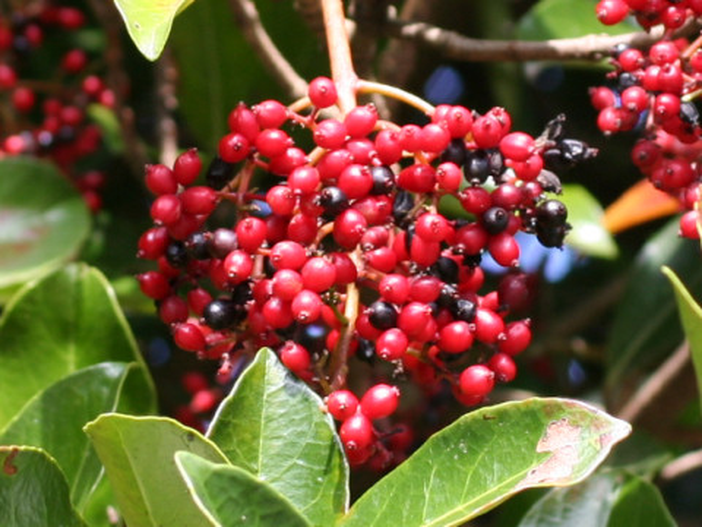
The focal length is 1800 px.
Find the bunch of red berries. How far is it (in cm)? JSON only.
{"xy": [354, 249], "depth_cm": 46.7}
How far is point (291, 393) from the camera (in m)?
0.458
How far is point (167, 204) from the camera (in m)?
0.476
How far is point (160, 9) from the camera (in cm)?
47.4
